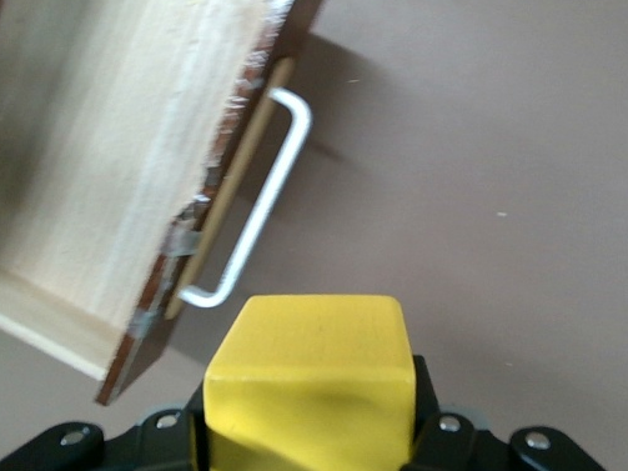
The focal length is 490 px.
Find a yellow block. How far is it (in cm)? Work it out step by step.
Position in the image: (310, 377)
Edges: (204, 399), (413, 399)
Size in the image = 413 - 204 = 209 px
Real size ≈ 4.9 cm
Depth = focal length × real size / size in the image = 490 × 4.9 / 209 = 11.5 cm
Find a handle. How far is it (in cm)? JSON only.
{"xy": [282, 96], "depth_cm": 32.5}
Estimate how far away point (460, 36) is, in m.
0.441
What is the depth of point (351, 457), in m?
0.112
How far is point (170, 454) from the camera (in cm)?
10.4
